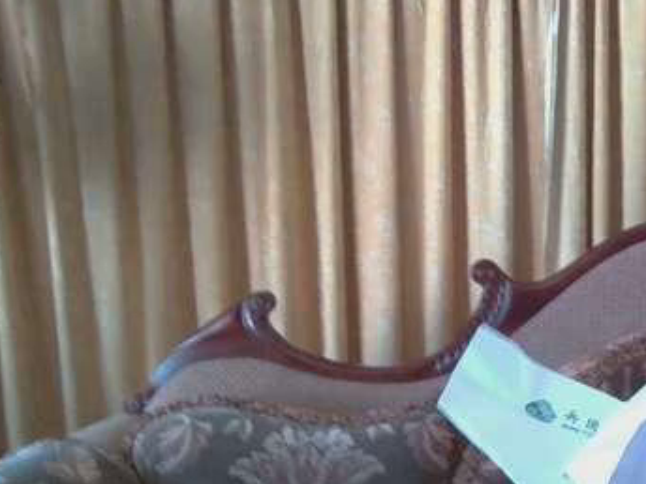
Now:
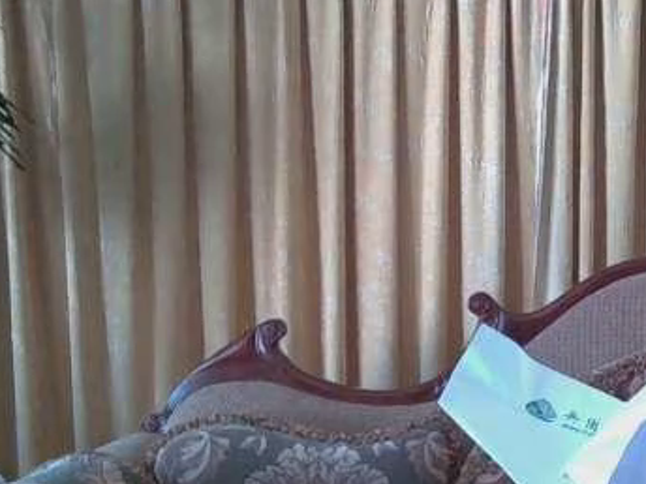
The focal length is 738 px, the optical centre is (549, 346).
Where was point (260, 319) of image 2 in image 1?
[251, 291]
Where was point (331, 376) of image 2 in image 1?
[331, 351]
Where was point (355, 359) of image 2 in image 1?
[357, 332]
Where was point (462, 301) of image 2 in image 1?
[467, 268]
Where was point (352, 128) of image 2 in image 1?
[346, 83]
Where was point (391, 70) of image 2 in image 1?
[387, 17]
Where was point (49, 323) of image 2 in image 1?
[35, 297]
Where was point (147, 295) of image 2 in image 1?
[135, 266]
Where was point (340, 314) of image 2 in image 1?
[339, 284]
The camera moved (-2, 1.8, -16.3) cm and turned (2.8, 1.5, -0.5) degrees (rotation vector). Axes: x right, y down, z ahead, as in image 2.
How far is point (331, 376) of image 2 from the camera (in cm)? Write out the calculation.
In image 1: (331, 351)
Lens distortion: small
Without the rotation = (331, 351) rotated by (-2.8, -1.5, 0.5) degrees = (309, 385)
Parallax in x = 309 − 331 = -22 px
Pixels from centre = 309 − 549 = -240 px
Depth = (focal length × move right − pixels from centre × move ahead) ÷ parallax = (738 × (-2) − (-240) × (-16.3)) ÷ (-22) = (-1476 − 3912) ÷ (-22) = -5388 ÷ (-22) = 244.9 cm
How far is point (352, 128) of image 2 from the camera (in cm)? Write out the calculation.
In image 1: (346, 83)
Lens distortion: small
Without the rotation = (346, 83) rotated by (-2.8, -1.5, 0.5) degrees = (331, 119)
Parallax in x = 331 − 352 = -21 px
Pixels from centre = 331 − 549 = -218 px
Depth = (focal length × move right − pixels from centre × move ahead) ÷ parallax = (738 × (-2) − (-218) × (-16.3)) ÷ (-21) = (-1476 − 3553.4) ÷ (-21) = -5029.4 ÷ (-21) = 239.5 cm
